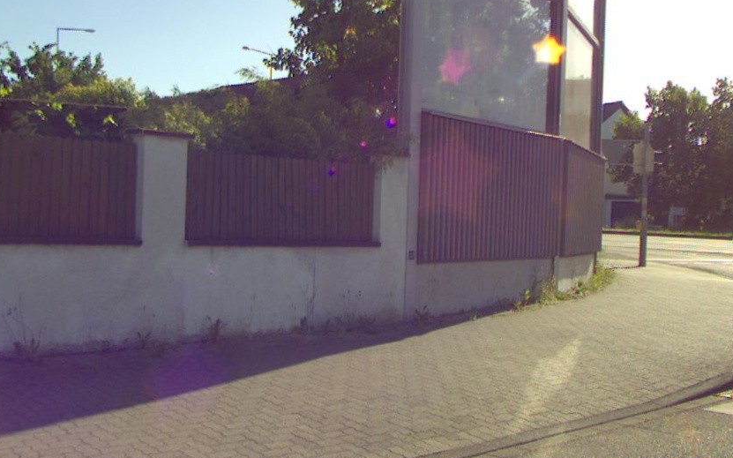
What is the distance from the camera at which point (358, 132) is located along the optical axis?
1056 cm

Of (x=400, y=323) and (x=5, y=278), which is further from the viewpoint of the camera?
(x=400, y=323)

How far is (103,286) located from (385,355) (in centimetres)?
271

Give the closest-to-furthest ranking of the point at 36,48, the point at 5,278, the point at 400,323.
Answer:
1. the point at 5,278
2. the point at 400,323
3. the point at 36,48

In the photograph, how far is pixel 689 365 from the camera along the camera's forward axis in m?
8.75

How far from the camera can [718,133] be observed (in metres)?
62.2

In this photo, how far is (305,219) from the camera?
9456mm

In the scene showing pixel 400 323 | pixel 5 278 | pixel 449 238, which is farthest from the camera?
pixel 449 238

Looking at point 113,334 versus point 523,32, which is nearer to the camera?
point 113,334

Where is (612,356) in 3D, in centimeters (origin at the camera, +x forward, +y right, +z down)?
(905, 240, 121)

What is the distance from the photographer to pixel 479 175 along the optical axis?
11.5 m

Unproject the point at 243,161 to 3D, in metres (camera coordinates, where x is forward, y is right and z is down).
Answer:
(8.89, -1.26, -0.66)

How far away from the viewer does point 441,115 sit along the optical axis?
1073 centimetres

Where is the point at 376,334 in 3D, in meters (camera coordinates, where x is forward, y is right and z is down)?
(9.40, 0.08, 1.07)

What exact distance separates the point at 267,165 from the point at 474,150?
327 cm

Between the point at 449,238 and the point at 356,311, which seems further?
the point at 449,238

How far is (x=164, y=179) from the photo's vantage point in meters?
8.10

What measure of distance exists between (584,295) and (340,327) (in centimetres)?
549

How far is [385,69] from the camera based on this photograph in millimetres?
12680

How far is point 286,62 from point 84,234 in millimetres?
6839

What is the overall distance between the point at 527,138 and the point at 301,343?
537 centimetres

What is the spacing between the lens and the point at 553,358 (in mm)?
8781

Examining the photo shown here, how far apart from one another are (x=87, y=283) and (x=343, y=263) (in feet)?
10.1
